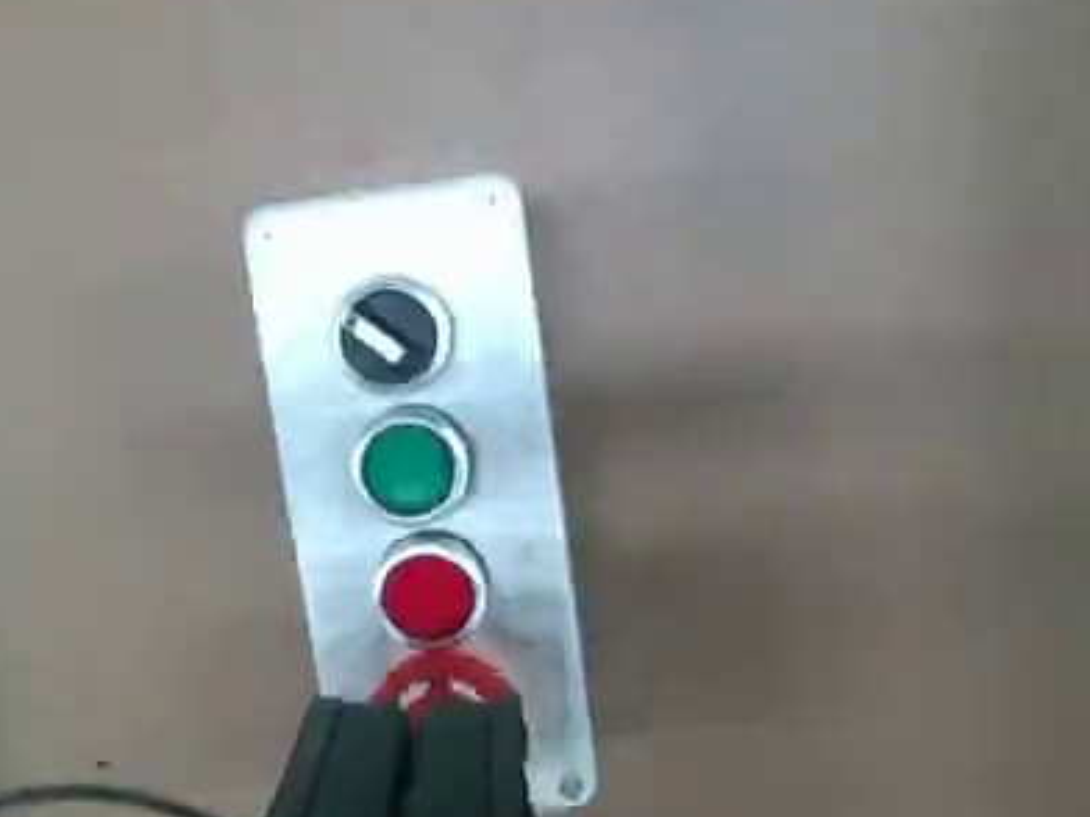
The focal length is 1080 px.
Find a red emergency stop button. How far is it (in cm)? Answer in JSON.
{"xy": [429, 579], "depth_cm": 27.2}
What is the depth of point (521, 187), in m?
0.331
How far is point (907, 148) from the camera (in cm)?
32.1
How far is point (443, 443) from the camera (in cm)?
26.6
